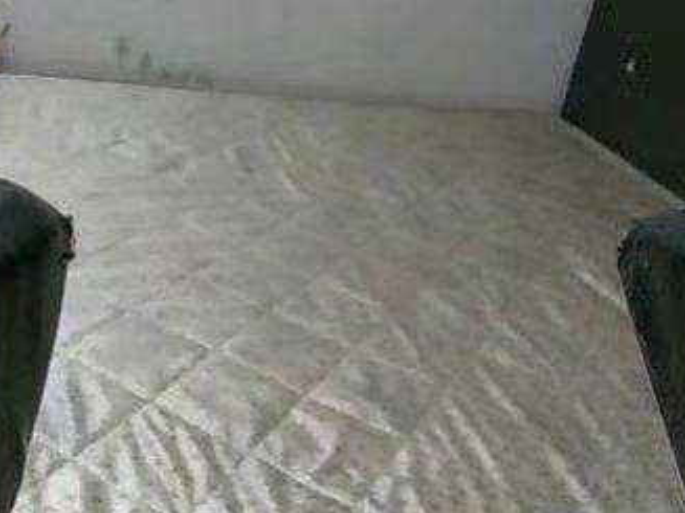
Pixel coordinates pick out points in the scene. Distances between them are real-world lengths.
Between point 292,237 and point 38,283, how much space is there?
0.92 m

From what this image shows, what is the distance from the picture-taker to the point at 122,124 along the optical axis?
117.7cm

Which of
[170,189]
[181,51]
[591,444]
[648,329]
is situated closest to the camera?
[648,329]

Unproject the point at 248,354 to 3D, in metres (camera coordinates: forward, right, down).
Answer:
(0.792, -0.088, 0.089)

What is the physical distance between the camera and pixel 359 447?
2.358 ft

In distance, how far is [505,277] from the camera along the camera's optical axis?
1028mm

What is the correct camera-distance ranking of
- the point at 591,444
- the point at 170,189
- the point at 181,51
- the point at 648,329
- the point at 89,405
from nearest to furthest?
1. the point at 648,329
2. the point at 89,405
3. the point at 591,444
4. the point at 170,189
5. the point at 181,51

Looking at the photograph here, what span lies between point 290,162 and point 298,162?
0.01 m

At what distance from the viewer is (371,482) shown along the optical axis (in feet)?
2.25

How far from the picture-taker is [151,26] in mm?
1314

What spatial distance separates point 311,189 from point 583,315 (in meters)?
0.37

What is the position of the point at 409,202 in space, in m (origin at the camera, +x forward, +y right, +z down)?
(1.156, 0.088, -0.075)

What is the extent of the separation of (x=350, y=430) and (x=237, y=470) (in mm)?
111

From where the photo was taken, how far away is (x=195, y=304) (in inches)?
33.05

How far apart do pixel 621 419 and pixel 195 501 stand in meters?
0.42

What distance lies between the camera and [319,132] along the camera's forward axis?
1309mm

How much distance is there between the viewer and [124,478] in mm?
631

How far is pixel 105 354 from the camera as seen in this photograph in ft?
2.45

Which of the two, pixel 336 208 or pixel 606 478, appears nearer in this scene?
pixel 606 478

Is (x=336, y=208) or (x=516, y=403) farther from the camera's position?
(x=336, y=208)

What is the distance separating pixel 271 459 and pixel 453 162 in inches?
29.17

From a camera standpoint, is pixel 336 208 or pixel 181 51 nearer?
pixel 336 208

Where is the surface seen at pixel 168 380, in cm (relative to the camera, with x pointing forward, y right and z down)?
(73.4, -14.9, 10.4)
